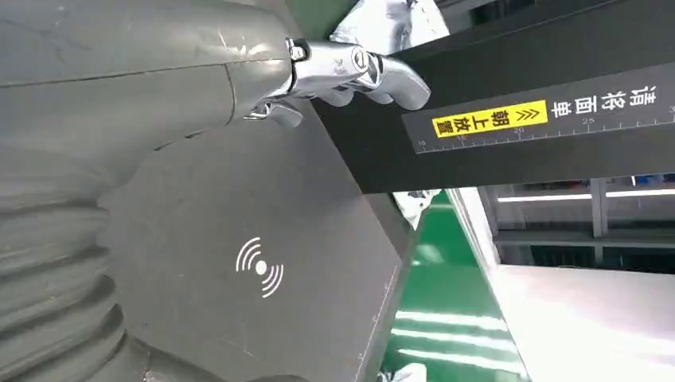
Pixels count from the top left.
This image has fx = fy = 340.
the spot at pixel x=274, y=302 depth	0.297 m
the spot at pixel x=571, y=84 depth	0.243 m
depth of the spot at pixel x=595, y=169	0.280 m
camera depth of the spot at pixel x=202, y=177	0.249 m
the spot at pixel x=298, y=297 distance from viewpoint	0.323 m
